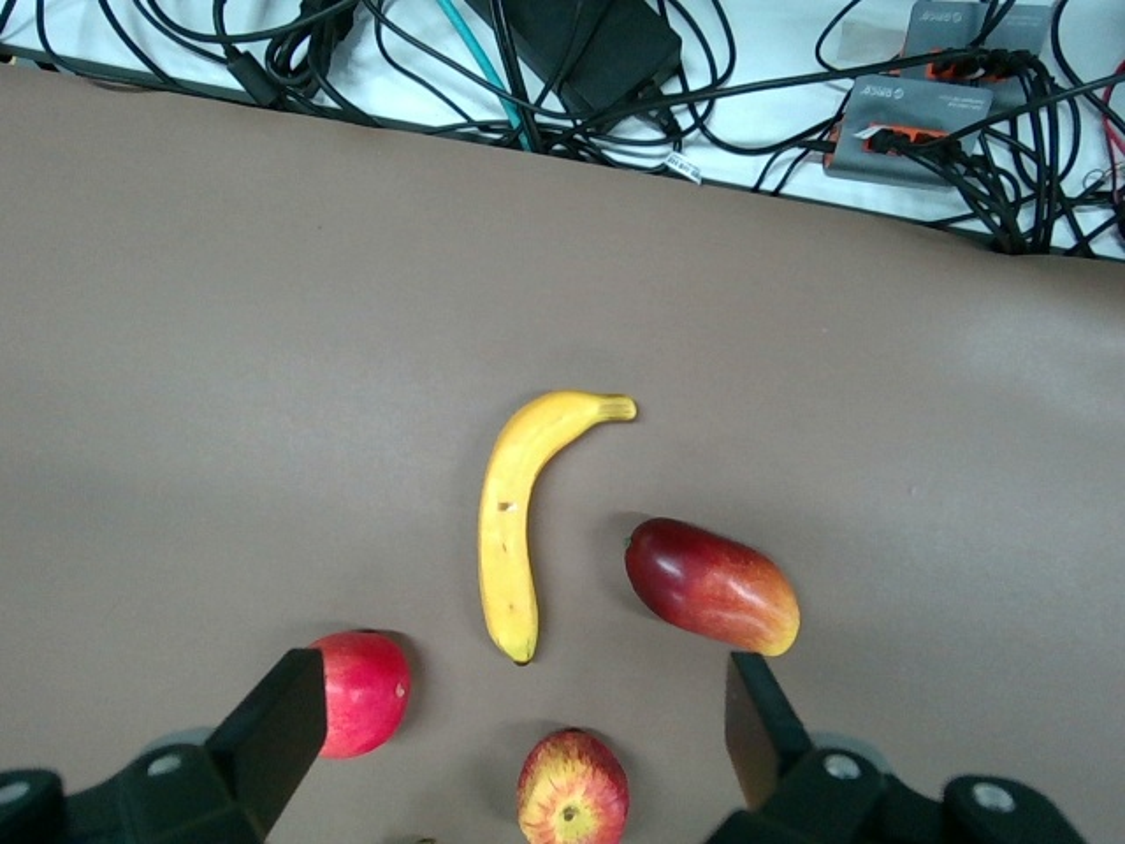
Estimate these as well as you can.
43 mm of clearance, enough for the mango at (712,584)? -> no
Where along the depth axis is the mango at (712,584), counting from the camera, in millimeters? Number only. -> 419
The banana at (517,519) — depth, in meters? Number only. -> 0.447
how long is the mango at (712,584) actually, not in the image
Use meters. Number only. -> 0.118
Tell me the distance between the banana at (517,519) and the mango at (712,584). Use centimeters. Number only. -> 13.0
